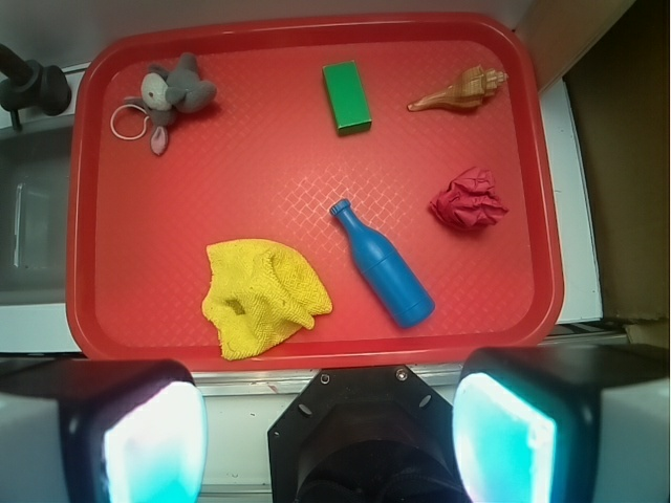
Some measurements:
How far into the scene is pixel (515, 231), counting from the camera? (in millimetres)
Roughly 294 mm.

Please compute the straight-line distance between pixel (420, 243) and pixel (278, 104). (in millimetres)
Roughly 180 mm.

What is the distance between the camera and pixel (23, 77)? (in millimetres)
Roughly 285 mm.

how far away is pixel (278, 104) from the camera in this shot
(in millimetres)
Roughly 314 mm.

